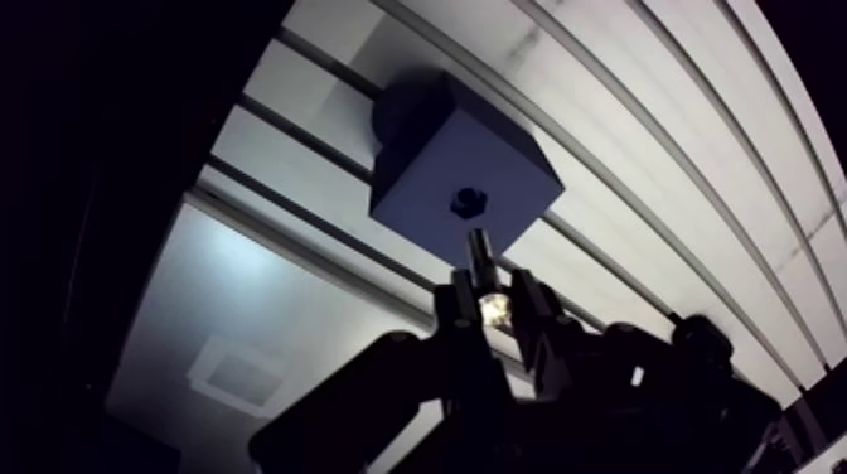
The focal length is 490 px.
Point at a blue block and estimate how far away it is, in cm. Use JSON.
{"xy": [460, 149], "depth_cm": 23.1}
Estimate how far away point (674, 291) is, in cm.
38.2
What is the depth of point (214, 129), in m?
0.295
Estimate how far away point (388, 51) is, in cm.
27.0
